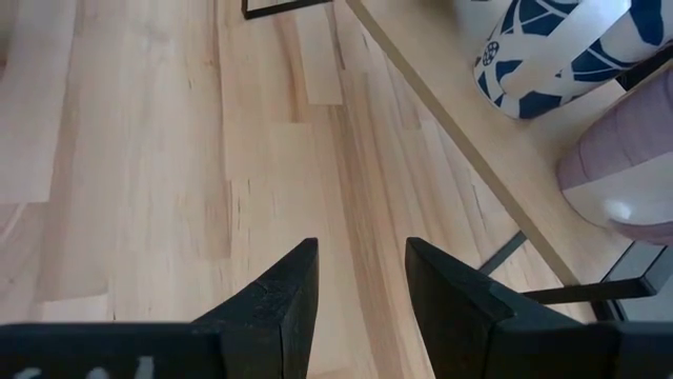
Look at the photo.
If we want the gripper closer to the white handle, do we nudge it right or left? Right
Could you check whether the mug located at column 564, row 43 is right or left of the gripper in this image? Right
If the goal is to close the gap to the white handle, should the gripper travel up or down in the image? Up
